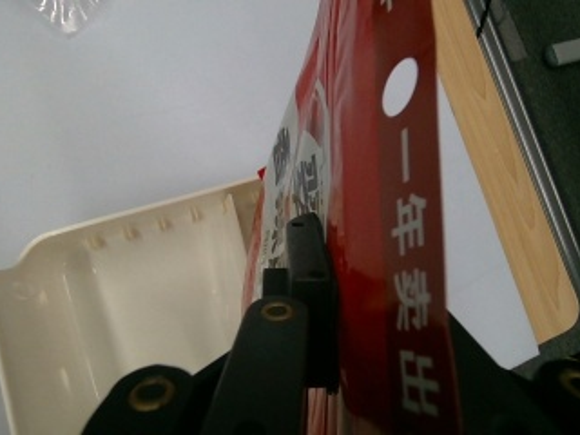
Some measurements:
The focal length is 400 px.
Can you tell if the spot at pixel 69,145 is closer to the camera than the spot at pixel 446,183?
yes
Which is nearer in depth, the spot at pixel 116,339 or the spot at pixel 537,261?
The spot at pixel 116,339 is closer.
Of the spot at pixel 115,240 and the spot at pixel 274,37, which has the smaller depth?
The spot at pixel 115,240 is nearer the lens.
